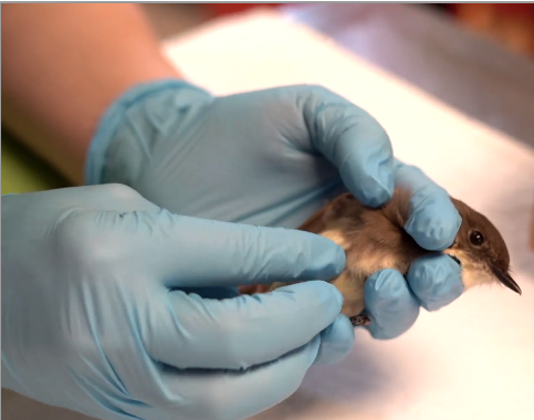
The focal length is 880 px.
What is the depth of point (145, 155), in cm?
29.5
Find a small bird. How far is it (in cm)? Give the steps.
Location: (399, 248)
Edge pixels: (242, 287), (505, 248)
Span in pixels = sqrt((505 - 242)**2 + (287 - 248)**2) = 266 px
Physical span ~ 7.8 cm
Distance = focal length * physical span / span in pixels = 880 * 7.8 / 266 = 25.8 cm
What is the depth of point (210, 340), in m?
0.221
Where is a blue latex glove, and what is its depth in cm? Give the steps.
Location: (276, 174)
Edge pixels: (111, 107), (449, 243)
Span in pixels = sqrt((449 - 111)**2 + (243 - 107)**2) = 364 px
Physical span ~ 11.6 cm
Distance = focal length * physical span / span in pixels = 880 * 11.6 / 364 = 28.0 cm
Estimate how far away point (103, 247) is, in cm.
22.0
